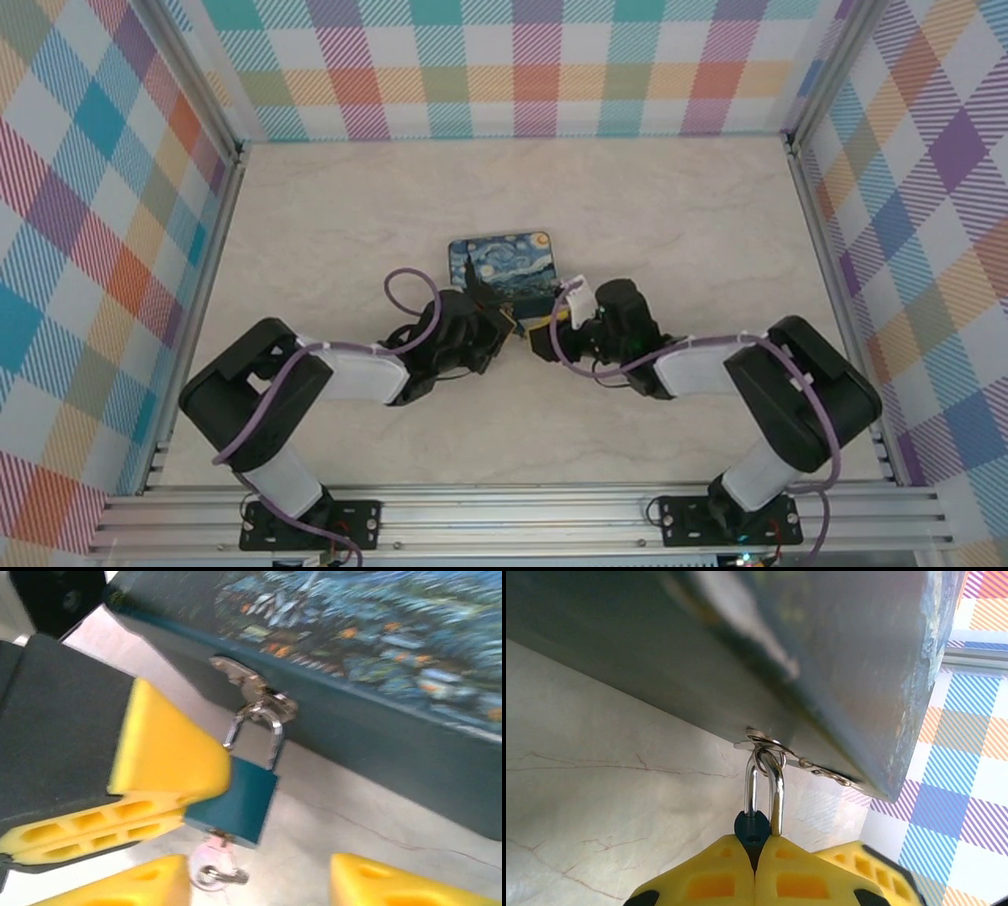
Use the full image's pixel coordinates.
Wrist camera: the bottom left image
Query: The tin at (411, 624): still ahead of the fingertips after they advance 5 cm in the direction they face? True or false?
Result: False.
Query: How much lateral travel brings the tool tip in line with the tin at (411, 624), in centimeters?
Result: Should be 3.4 cm right.
